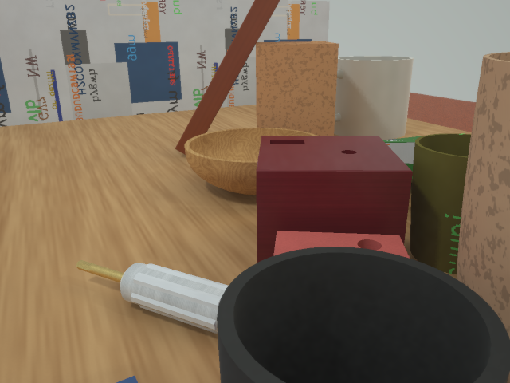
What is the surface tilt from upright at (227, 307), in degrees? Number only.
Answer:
90
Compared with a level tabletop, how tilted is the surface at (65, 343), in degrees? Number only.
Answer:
0
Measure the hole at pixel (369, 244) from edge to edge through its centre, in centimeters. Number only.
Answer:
1.1
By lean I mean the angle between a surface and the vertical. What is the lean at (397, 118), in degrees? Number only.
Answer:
0
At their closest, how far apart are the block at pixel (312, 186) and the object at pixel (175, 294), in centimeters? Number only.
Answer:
3.4
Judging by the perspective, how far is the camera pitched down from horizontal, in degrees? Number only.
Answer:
20
